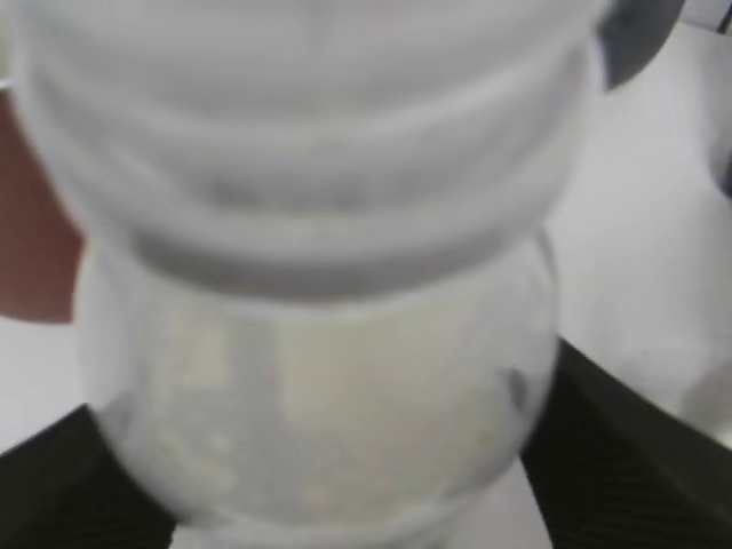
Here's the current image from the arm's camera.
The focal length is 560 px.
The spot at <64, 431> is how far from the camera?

Depth: 8.1 cm.

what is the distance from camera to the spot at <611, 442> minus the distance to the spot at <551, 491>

That's about -2.3 cm.

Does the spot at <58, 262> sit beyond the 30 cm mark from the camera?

No

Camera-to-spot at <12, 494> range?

Looks like 6.6 cm.

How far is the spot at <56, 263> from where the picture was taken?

That's 14.0 cm.

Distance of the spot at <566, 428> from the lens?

The spot at <566, 428> sits about 9.2 cm away.

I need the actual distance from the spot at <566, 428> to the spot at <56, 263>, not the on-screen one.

Best guess: 12.2 cm.

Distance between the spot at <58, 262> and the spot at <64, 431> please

I'd say 7.1 cm.

